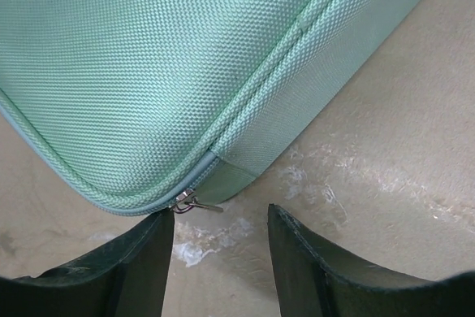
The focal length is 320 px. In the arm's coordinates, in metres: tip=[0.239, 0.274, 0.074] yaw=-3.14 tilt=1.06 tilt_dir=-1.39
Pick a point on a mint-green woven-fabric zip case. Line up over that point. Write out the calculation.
Mint-green woven-fabric zip case: pixel (153, 85)
Spot straight below the gripper: (247, 215)
Gap right in the image ~ -0.012 m
Gap up in the image ~ 0.046 m
Image right, in the arm's axes = (cos(yaw), sin(yaw)) = (cos(-3.14), sin(-3.14)) = (-1.000, -0.002)
Image up, in the arm's axes = (-sin(yaw), cos(yaw)) = (0.002, -1.000)
Move = gap right * image right + gap up * image up = -0.012 * (-1.000, -0.002) + 0.046 * (0.002, -1.000) = (0.012, -0.046) m
Target = tip + move = (0.239, 0.274) + (0.012, -0.046) = (0.251, 0.228) m
Length of the move = sqrt(0.012**2 + (-0.046)**2) = 0.048 m
Lined up before the move (within 0.02 m)? 0.048 >= 0.02, so no
